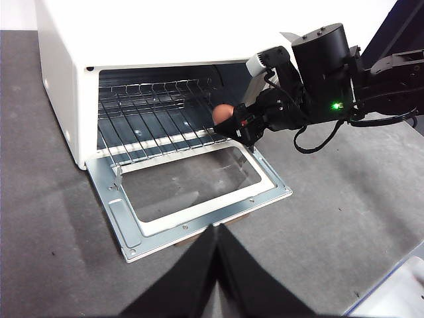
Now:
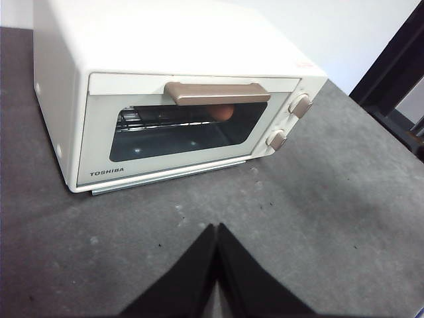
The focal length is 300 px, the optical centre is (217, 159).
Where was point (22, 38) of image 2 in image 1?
[28, 39]
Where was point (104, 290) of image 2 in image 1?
[113, 247]
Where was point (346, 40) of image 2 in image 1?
[340, 14]
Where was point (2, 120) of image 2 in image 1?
[18, 112]
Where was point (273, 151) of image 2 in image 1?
hidden
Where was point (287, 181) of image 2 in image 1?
[276, 154]
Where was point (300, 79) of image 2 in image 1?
hidden
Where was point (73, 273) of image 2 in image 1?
[87, 234]
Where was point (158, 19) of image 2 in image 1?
[142, 14]
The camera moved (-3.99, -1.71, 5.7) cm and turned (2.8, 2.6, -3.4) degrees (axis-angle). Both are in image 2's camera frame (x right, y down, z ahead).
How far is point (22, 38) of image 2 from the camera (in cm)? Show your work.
Match in image 1: (28, 39)
Lens distortion: small
Without the rotation = (28, 39) rotated by (-2.8, -2.6, 3.4) degrees = (20, 41)
Parallax in y = 41 − 38 = 3 px, too small to triangulate
Depth ≈ 57.8 cm
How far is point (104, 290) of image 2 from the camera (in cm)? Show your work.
Match in image 1: (113, 247)
Lens distortion: small
Without the rotation = (113, 247) rotated by (-2.8, -2.6, 3.4) degrees = (90, 258)
Parallax in y = 258 − 290 = -32 px
Pixels from centre = 258 − 159 = 99 px
Depth = (focal length × move down − pixels from centre × move ahead) ÷ parallax = (300 × (-1.71) − 99 × 5.7) ÷ (-32) = (-513 − 564.3) ÷ (-32) = -1077.3 ÷ (-32) = 33.7 cm
